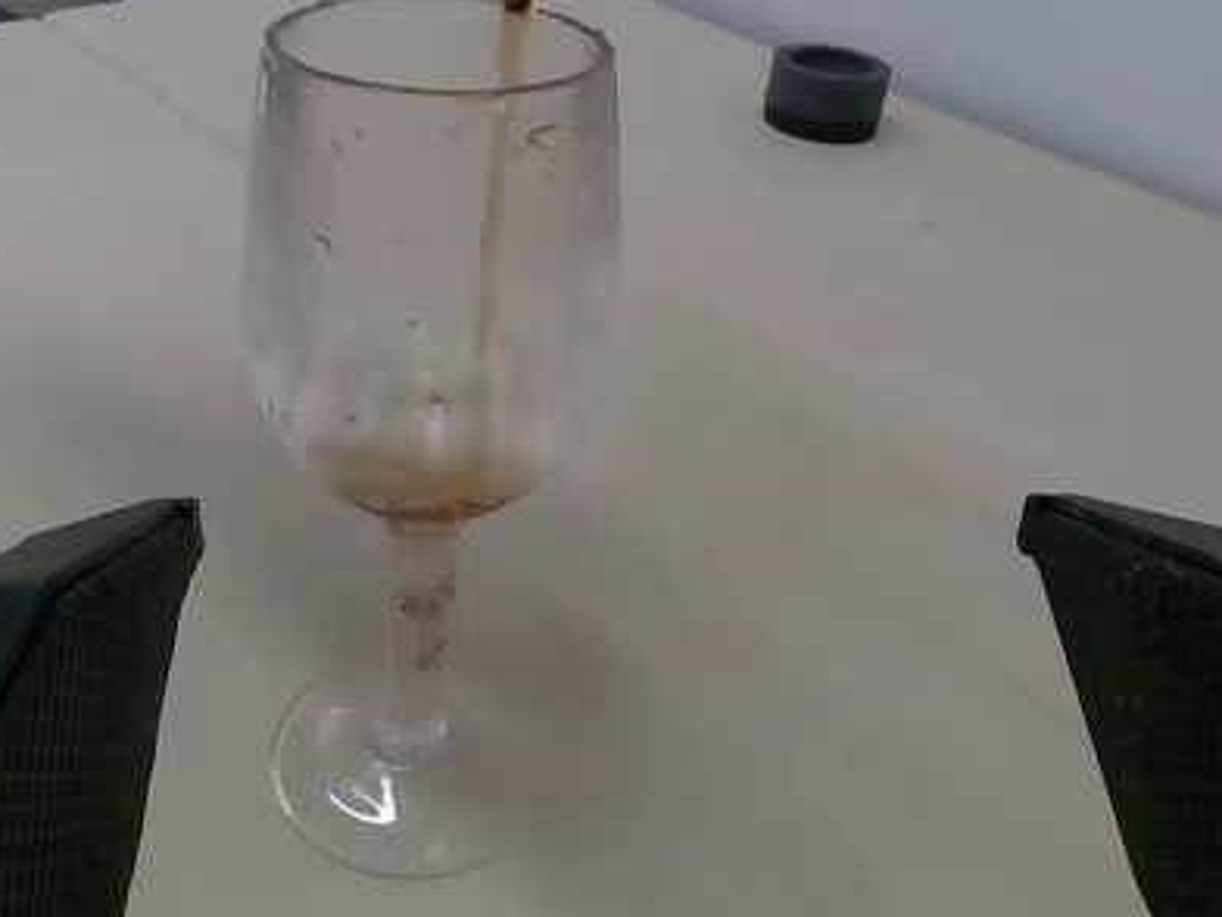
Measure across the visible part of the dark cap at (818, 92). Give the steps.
Actual size: about 6.2 cm
Edge pixels: (769, 84), (883, 103)
Size in the image = sqrt((883 - 769)^2 + (103 - 84)^2) = 116 px
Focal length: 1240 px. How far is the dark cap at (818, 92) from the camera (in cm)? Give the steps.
Depth = focal length * actual size / size in the image = 1240 * 6.2 / 116 = 66.3 cm
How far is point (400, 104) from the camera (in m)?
0.184
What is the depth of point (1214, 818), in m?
0.077
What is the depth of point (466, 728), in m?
0.322
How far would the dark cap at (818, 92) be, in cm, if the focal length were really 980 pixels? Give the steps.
Depth = focal length * actual size / size in the image = 980 * 6.2 / 116 = 52.4 cm
